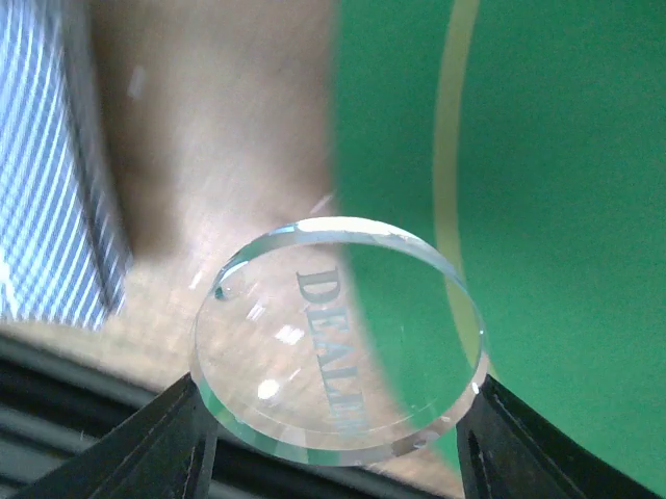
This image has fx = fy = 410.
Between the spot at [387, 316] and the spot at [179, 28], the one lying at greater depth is the spot at [179, 28].
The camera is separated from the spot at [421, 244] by 3 inches.
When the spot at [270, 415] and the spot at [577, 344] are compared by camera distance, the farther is the spot at [577, 344].
